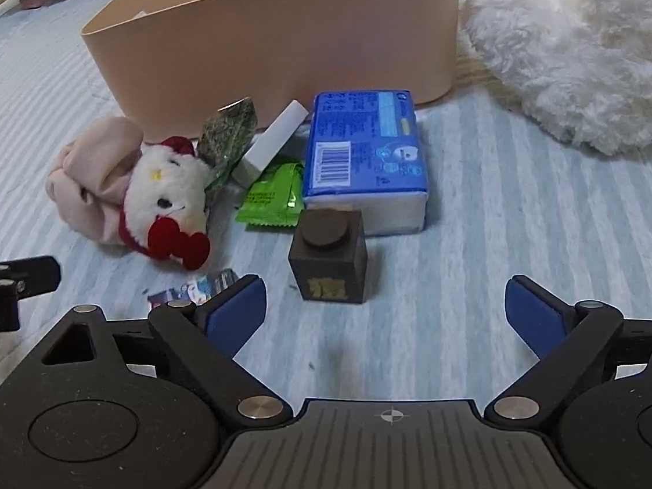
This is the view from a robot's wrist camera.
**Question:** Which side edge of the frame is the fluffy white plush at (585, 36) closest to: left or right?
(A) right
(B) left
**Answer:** (A) right

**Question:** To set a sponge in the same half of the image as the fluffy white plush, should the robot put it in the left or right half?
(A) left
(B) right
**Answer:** (B) right

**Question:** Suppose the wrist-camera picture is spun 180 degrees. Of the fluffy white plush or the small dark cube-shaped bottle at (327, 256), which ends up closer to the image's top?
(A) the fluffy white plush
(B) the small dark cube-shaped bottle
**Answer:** (B) the small dark cube-shaped bottle

